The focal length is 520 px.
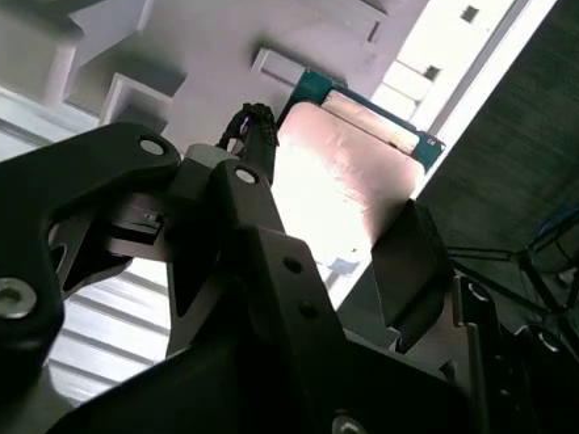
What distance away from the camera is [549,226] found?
1321 mm

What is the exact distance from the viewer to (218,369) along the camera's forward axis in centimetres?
7.4

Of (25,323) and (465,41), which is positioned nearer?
(25,323)

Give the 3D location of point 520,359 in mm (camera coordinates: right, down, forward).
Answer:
(45, 28, 101)

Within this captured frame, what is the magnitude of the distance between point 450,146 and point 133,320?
0.281 metres

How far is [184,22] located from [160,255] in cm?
22.8

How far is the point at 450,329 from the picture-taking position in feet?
0.359

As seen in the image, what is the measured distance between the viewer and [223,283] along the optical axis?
0.093 m

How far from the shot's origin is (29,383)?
6.6 centimetres

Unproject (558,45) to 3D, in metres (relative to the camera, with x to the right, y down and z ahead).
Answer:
(0.576, -0.368, 1.092)

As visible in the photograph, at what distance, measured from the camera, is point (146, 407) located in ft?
0.211

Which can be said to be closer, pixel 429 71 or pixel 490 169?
pixel 429 71

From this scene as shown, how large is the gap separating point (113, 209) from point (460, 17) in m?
0.268

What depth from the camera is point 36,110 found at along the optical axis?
0.338 m

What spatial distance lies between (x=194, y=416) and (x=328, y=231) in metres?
0.096

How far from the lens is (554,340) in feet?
0.386

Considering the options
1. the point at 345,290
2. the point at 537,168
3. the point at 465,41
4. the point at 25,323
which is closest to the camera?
the point at 25,323

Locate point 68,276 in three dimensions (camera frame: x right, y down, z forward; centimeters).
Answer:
(-4.2, 1.1, 10.0)

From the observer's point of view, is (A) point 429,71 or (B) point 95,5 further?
(A) point 429,71

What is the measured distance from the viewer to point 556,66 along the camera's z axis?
43.93 inches

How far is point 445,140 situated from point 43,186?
298mm

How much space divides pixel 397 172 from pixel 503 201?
1251 millimetres

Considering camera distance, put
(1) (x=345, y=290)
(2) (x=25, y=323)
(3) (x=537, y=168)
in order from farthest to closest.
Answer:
(3) (x=537, y=168) → (1) (x=345, y=290) → (2) (x=25, y=323)
